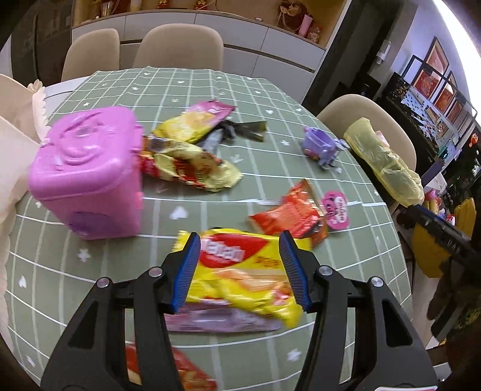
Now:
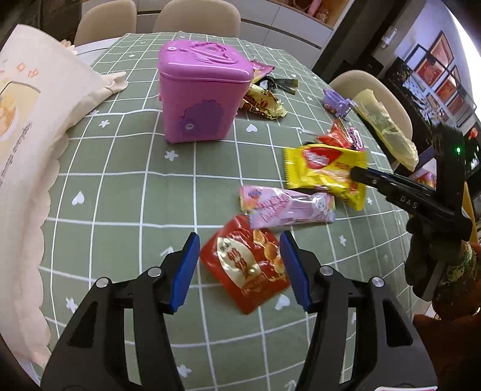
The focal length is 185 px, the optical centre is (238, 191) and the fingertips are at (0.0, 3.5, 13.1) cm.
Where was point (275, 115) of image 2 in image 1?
[219, 186]
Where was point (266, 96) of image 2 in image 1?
[206, 160]
